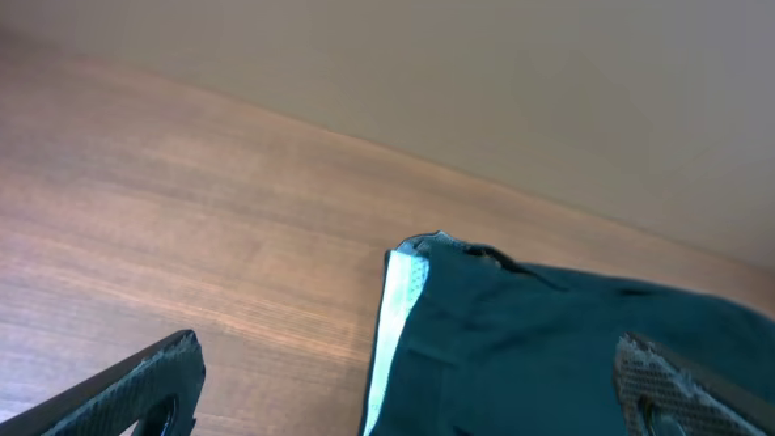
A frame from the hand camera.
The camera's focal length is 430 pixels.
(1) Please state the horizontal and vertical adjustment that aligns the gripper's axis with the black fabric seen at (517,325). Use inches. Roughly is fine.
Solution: Right by 3 inches and down by 7 inches
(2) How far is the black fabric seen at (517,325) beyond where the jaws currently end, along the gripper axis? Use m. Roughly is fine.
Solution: About 0.20 meters
